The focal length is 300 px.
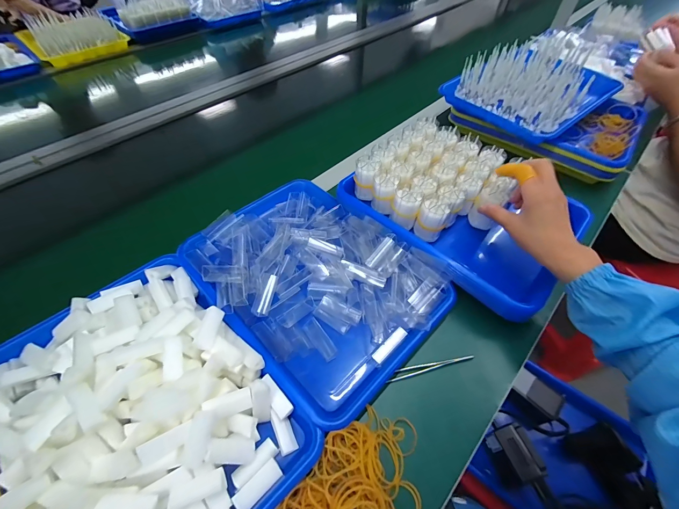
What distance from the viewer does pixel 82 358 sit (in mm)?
316

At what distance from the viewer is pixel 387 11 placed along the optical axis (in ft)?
6.137

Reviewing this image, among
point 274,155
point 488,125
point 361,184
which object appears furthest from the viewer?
point 274,155

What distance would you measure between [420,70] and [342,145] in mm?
567

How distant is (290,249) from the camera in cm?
44.3

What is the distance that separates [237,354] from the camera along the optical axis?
12.77 inches

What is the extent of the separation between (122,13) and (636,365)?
5.114ft

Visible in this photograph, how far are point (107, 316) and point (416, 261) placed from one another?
0.393 m

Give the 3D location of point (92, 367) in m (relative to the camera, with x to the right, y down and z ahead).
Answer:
(-0.259, 0.119, 0.316)

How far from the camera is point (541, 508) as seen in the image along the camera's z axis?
46.6 centimetres

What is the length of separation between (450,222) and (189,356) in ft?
1.300

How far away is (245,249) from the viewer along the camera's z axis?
425 millimetres

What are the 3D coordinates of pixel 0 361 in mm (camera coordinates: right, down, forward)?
(-379, 120, 337)

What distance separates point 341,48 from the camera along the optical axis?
1890 millimetres

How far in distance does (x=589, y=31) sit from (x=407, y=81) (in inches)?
32.75

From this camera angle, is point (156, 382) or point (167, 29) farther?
point (167, 29)

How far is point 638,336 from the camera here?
283 millimetres

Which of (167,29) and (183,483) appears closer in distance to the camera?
(183,483)

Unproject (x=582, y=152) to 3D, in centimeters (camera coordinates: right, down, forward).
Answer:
(44.6, -18.7, 55.2)

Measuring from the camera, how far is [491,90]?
0.603 meters

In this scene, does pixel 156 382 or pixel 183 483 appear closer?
pixel 183 483

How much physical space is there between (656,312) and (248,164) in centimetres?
178.5

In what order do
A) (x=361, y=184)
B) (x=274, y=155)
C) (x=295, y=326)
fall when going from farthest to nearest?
(x=274, y=155)
(x=361, y=184)
(x=295, y=326)
